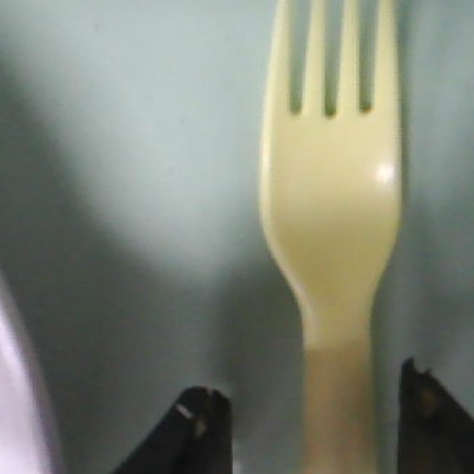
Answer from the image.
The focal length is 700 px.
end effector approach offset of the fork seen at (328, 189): 17 mm
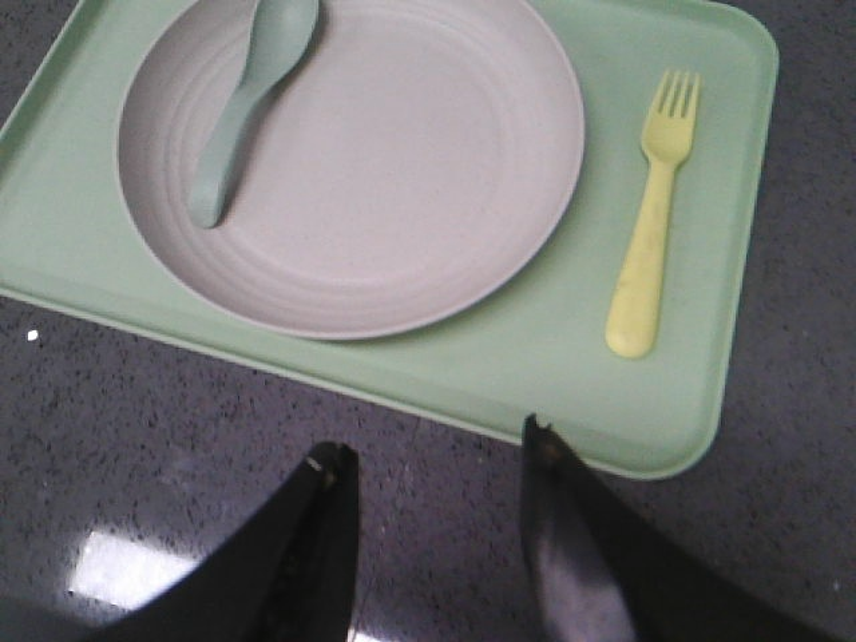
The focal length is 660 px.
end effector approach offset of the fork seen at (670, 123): 254 mm
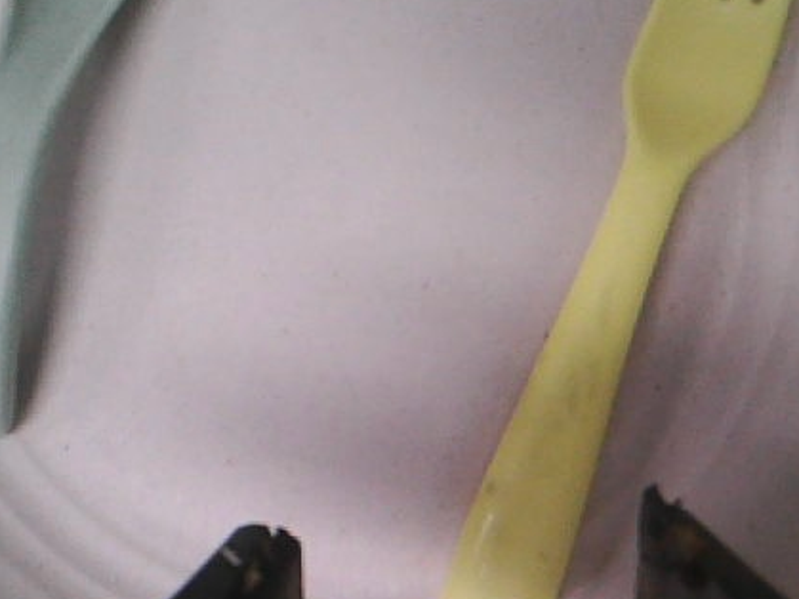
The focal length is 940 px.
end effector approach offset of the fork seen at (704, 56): 88 mm
